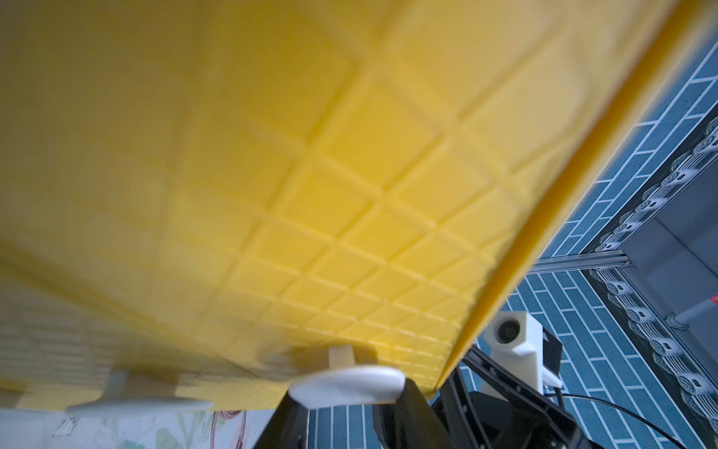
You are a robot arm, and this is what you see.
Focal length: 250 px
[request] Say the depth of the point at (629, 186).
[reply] 57.6 centimeters
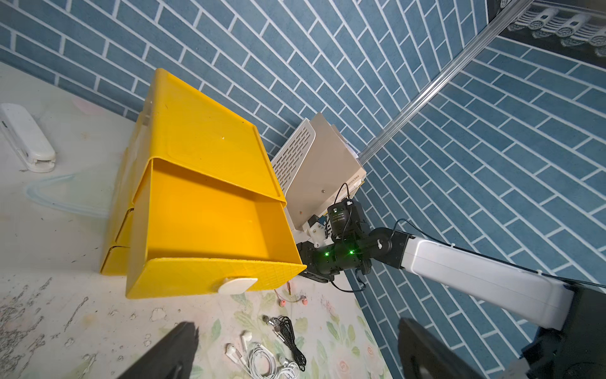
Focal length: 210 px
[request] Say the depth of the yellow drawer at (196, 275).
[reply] 19.9 centimeters
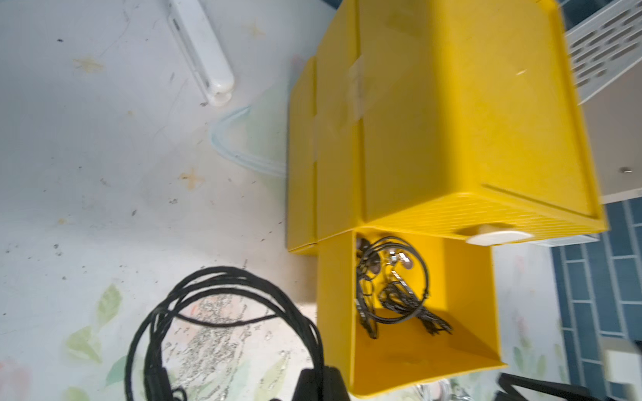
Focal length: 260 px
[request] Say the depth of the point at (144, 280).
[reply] 23.5 centimeters
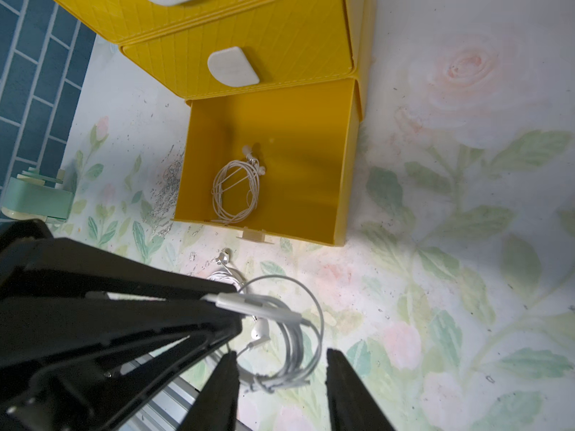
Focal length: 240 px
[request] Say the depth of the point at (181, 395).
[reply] 30.2 centimeters
